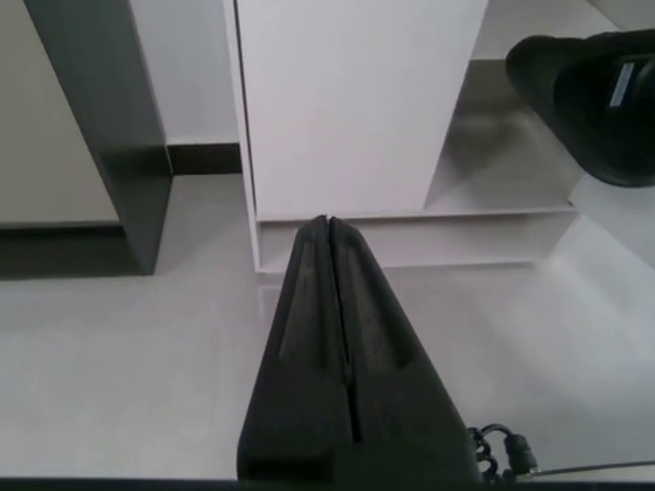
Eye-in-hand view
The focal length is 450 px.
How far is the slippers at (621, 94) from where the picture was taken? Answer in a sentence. That's 44.9 cm.
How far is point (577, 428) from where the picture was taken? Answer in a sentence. That's 61.8 cm.
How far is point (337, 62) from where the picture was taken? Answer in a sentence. That's 47.3 cm.
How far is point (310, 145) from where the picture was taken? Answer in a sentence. That's 55.0 cm.
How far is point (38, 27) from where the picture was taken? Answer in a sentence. That's 41.1 cm.
